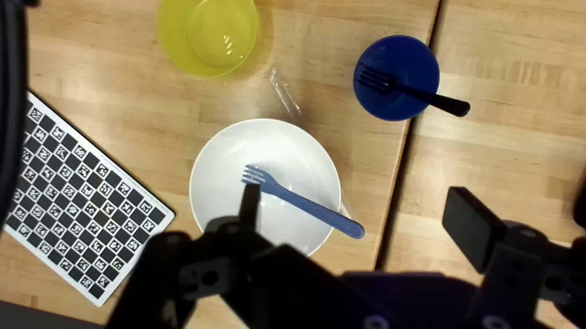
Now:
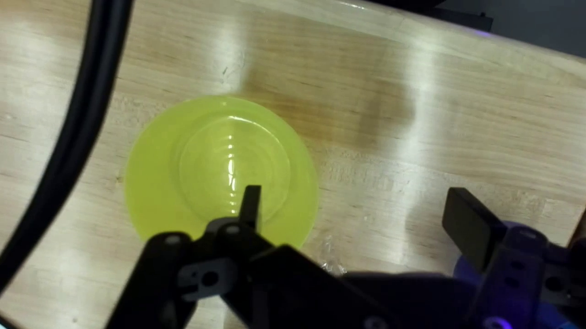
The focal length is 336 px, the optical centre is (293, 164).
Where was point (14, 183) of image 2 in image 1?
[98, 50]
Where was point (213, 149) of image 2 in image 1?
[205, 18]
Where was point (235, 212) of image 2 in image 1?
[221, 56]
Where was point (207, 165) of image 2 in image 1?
[203, 28]
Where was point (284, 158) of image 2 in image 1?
[246, 19]
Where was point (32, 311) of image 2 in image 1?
[106, 133]
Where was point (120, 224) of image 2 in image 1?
[156, 71]
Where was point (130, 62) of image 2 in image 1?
out of view
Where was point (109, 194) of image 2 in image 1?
[149, 52]
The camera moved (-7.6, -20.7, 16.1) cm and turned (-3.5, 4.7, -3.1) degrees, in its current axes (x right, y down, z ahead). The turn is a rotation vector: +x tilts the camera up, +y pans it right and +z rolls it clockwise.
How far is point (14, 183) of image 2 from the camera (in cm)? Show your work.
Same point in image 1: (98, 50)
Lens distortion: small
With the camera's turn undone = (98, 50) rotated by (3.5, -4.7, 3.1) degrees = (61, 8)
Disparity in y = 8 − 183 = -175 px
Pixels from centre = 8 − 164 = -156 px
Depth = (focal length × move down − pixels from centre × move ahead) ÷ disparity = (336 × (-20.7) − (-156) × 16.1) ÷ (-175) = (-6955.2 − (-2511.6)) ÷ (-175) = -4443.6 ÷ (-175) = 25.4 cm
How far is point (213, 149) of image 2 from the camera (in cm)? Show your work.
Same point in image 1: (205, 18)
Lens distortion: small
With the camera's turn undone = (205, 18) rotated by (3.5, -4.7, 3.1) degrees = (181, -17)
Disparity in y = -17 − 149 = -166 px
Pixels from centre = -17 − 164 = -181 px
Depth = (focal length × move down − pixels from centre × move ahead) ÷ disparity = (336 × (-20.7) − (-181) × 16.1) ÷ (-166) = (-6955.2 − (-2914.1)) ÷ (-166) = -4041.1 ÷ (-166) = 24.3 cm
